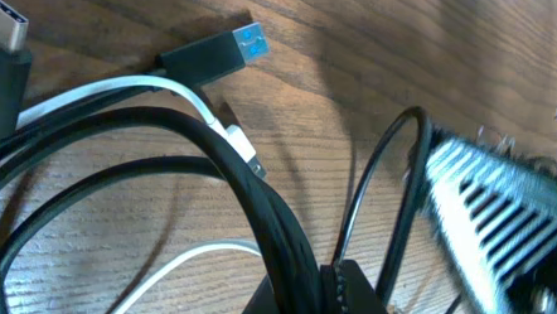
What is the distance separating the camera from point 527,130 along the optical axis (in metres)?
0.362

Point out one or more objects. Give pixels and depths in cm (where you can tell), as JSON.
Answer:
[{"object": "white cord", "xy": [103, 83]}, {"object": "black cord", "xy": [287, 240]}, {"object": "blue-tipped plug", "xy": [219, 49], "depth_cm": 14.7}]

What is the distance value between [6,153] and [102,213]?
3.5 centimetres

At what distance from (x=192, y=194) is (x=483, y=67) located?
0.235 metres

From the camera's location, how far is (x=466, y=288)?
0.422ft

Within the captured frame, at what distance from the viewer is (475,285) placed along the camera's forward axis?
0.420 ft

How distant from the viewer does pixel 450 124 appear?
0.269 meters

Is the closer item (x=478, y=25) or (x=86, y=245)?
(x=86, y=245)

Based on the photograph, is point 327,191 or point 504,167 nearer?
point 504,167

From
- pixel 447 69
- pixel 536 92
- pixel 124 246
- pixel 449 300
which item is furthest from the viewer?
pixel 536 92

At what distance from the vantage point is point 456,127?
27.6cm

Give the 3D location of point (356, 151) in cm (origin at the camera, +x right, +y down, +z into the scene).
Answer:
(4.1, -0.3, 21.3)

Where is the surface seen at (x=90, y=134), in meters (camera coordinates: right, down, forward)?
(-0.055, -0.007, 0.126)

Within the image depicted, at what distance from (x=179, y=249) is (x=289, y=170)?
2.26 inches

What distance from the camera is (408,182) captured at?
0.421ft

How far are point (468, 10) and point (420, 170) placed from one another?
0.601 ft

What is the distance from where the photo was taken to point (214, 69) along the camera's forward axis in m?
0.148

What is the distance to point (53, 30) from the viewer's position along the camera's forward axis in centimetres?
12.0
